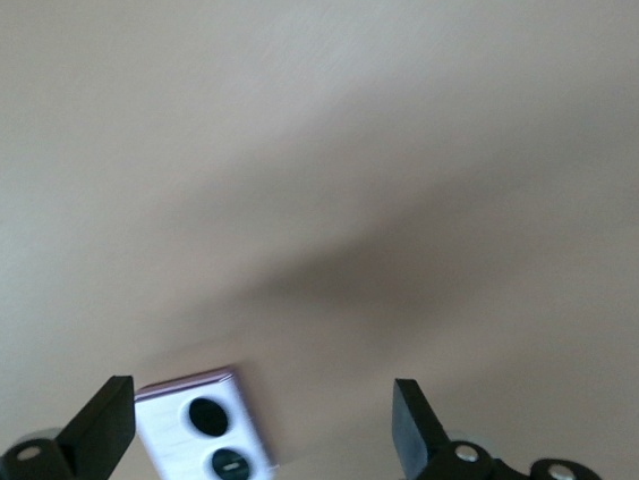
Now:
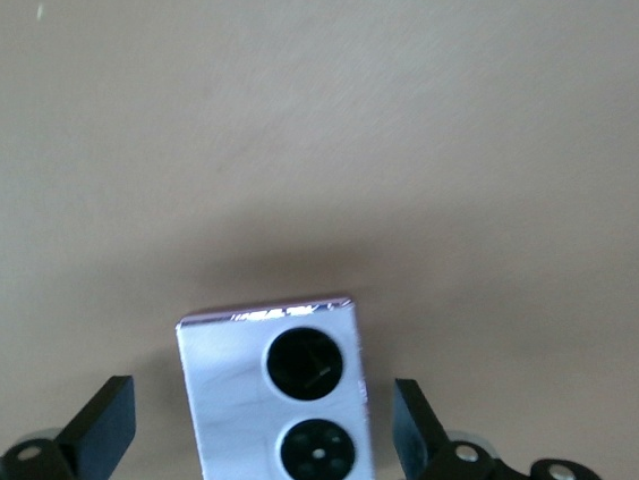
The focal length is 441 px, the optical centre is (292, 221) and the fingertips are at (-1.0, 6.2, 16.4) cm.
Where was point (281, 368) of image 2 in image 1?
[200, 417]
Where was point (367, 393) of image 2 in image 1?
[253, 428]
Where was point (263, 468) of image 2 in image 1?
[200, 477]
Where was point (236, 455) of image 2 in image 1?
[183, 472]
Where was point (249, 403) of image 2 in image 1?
[182, 442]
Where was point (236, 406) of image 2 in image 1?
[175, 445]
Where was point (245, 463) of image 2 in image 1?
[189, 475]
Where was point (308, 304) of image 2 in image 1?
[201, 381]
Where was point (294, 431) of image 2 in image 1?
[213, 455]
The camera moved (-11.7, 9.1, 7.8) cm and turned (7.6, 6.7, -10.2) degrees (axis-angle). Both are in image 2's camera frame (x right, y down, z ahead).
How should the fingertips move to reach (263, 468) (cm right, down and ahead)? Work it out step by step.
Match in image 1: (200, 477)
Lens distortion: small
Without the rotation = (200, 477) rotated by (-7.6, -6.7, 10.2) degrees = (77, 546)
Disparity in x = 77 - 263 = -186 px
Pixels from centre = 77 - 292 = -215 px
Depth = (focal length * move right - pixels from centre * move ahead) / disparity = (441 * (-11.7) - (-215) * 7.8) / (-186) = (-5159.7 - (-1677)) / (-186) = -3482.7 / (-186) = 18.7 cm
Right of the camera = (x - centre x) * depth / focal length = (263 - 292) * 18.7 / 441 = -1.2 cm
Down from the camera = (y - centre y) * depth / focal length = (468 - 221) * 18.7 / 441 = 10.5 cm
Offset = (right, down, depth) - fingertips = (-1.2, 10.5, 18.7) - (-1.0, 6.2, 16.4) = (-0.2, 4.3, 2.3) cm
If I closed now, would that point be between the fingertips? no
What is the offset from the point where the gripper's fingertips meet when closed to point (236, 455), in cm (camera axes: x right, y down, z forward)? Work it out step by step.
Match in image 1: (183, 472)
Lens distortion: small
Without the rotation = (183, 472) rotated by (-7.6, -6.7, 10.2) degrees = (59, 538)
Disparity in x = 59 - 236 = -177 px
Pixels from centre = 59 - 292 = -233 px
Depth = (focal length * move right - pixels from centre * move ahead) / disparity = (441 * (-11.7) - (-233) * 7.8) / (-177) = (-5159.7 - (-1817.4)) / (-177) = -3342.3 / (-177) = 18.9 cm
Right of the camera = (x - centre x) * depth / focal length = (236 - 292) * 18.9 / 441 = -2.4 cm
Down from the camera = (y - centre y) * depth / focal length = (455 - 221) * 18.9 / 441 = 10.0 cm
Offset = (right, down, depth) - fingertips = (-2.4, 10.0, 18.9) - (-1.0, 6.2, 16.4) = (-1.4, 3.8, 2.5) cm
If I closed now, would that point be between the fingertips? no
